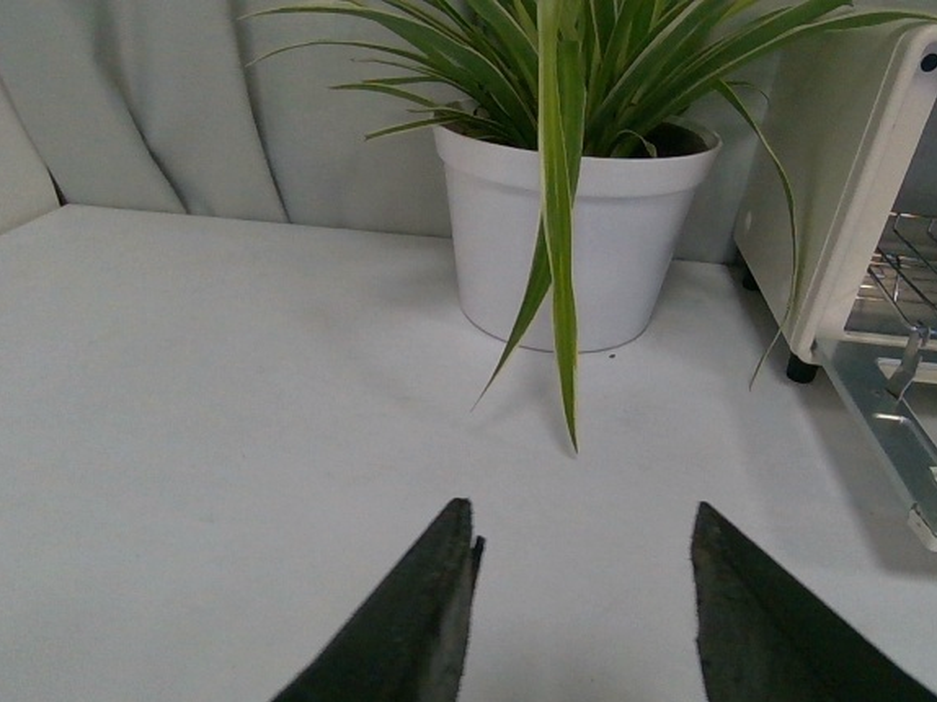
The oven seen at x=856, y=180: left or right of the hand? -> Right.
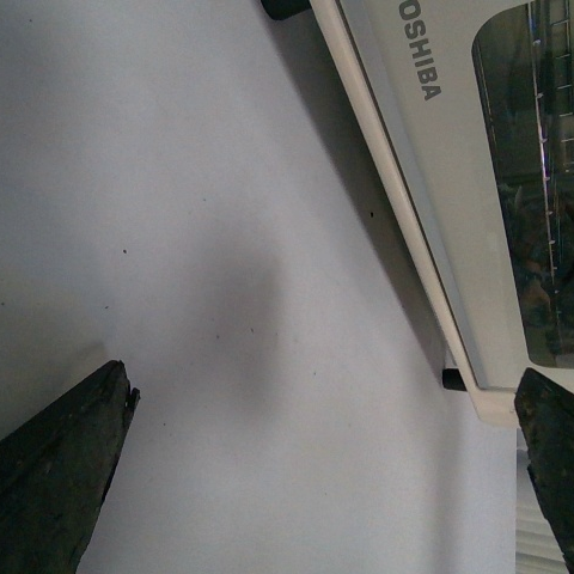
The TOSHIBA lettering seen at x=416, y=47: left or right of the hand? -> Right.
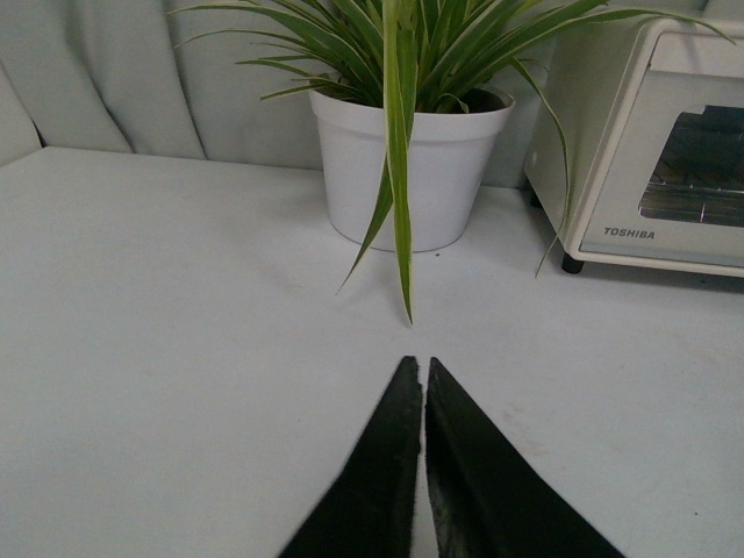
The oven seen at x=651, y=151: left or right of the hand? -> Right.
